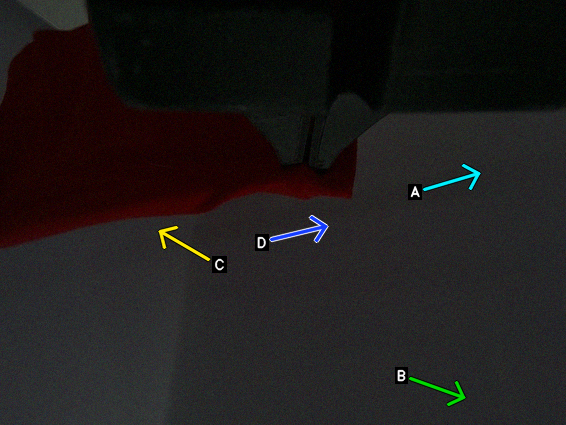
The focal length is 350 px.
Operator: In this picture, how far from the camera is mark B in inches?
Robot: 23.9 inches
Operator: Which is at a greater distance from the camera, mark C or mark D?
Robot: Mark C
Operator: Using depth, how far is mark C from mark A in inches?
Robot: 33.6 inches
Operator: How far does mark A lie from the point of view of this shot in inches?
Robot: 28.2 inches
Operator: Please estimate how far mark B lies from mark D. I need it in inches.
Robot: 17.9 inches
